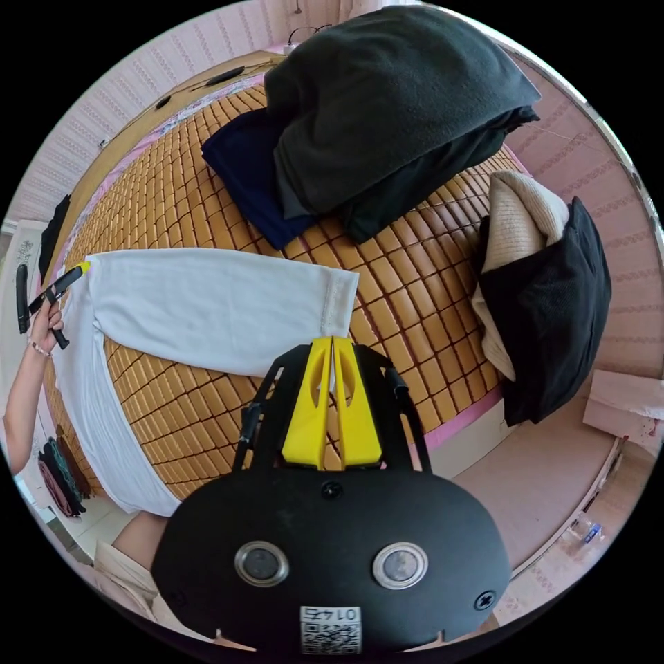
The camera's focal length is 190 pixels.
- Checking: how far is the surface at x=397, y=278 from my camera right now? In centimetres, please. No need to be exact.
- 18 cm.
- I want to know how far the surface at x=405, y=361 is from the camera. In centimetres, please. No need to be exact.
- 18 cm.
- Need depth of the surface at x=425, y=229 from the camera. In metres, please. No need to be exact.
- 0.17 m.
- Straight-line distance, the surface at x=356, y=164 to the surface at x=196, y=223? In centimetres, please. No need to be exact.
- 20 cm.
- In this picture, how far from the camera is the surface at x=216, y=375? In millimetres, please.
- 180 mm.
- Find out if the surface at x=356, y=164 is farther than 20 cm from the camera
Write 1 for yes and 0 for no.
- 0
